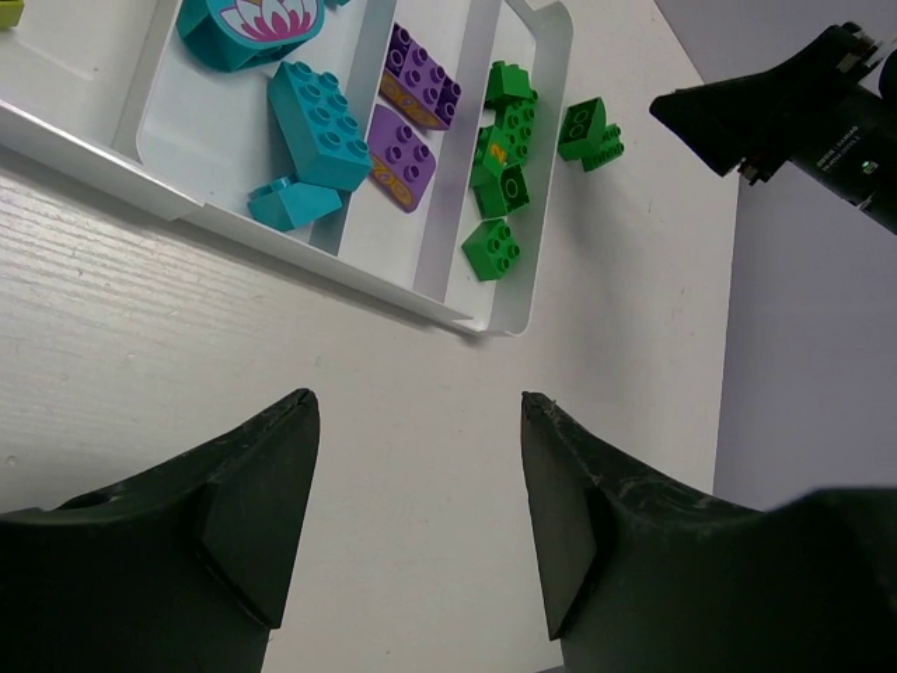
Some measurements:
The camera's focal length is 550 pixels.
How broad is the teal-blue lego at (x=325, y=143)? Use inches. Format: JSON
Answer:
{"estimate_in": 1.3}
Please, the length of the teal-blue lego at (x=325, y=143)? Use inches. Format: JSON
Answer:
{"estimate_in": 2.6}
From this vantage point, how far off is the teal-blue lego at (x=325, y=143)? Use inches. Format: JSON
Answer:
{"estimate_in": 10.0}
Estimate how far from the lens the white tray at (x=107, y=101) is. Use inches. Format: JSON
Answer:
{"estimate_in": 9.2}
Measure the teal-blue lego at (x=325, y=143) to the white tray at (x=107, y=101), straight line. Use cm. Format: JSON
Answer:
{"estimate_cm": 9.3}
